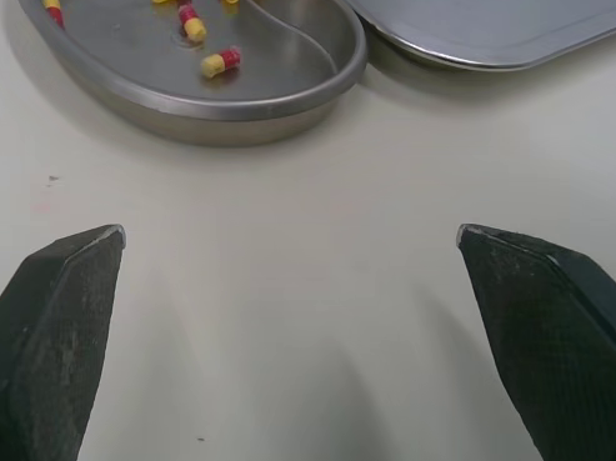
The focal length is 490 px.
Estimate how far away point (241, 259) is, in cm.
15.7
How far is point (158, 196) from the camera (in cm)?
16.8
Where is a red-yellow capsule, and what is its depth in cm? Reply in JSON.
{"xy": [218, 63], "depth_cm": 20.5}
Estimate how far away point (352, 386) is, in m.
0.134
